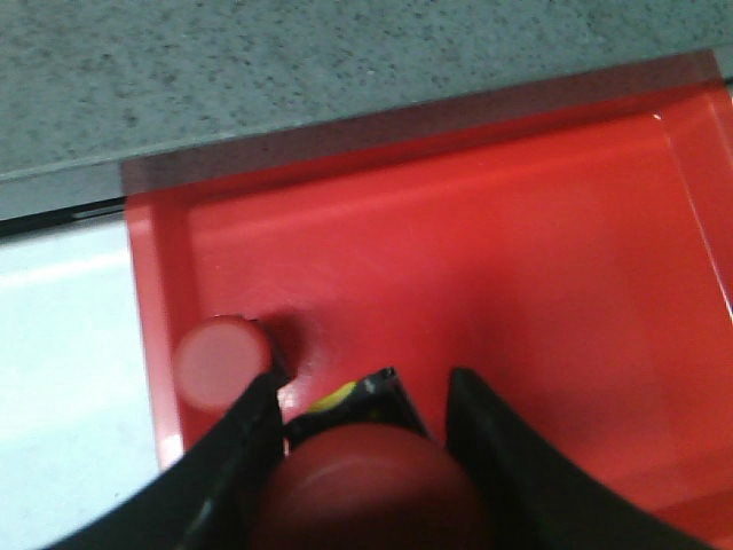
Operator: If I'm looking through this camera, how far away is the surface at column 530, row 351?
1: 234.2 centimeters 2: 30.5 centimeters 3: 60.1 centimeters 4: 118.7 centimeters
Robot: 2
Operator: Tell me: the surface at column 561, row 31 or the surface at column 384, row 445, which is nearer the camera?
1: the surface at column 561, row 31 2: the surface at column 384, row 445
Robot: 2
Operator: From this vantage point, how far off is the surface at column 564, row 304?
1: 60.0 centimeters 2: 16.2 centimeters 3: 31.1 centimeters
Robot: 3
Operator: Which object lies further away from the lens, the surface at column 679, row 154 or the surface at column 553, row 497?
1: the surface at column 679, row 154 2: the surface at column 553, row 497
Robot: 1
Operator: How far does the camera sit from the surface at column 273, row 225?
1: 31.3 centimeters 2: 22.0 centimeters
Robot: 1
Operator: I'm wondering how far the surface at column 273, row 225 is from the surface at column 564, row 304.
1: 32.6 centimeters 2: 23.3 centimeters 3: 16.6 centimeters 4: 45.6 centimeters
Robot: 3
Operator: How much is the distance from the surface at column 553, row 497 to the surface at column 384, row 445?
1: 2.4 centimeters 2: 1.4 centimeters
Robot: 1
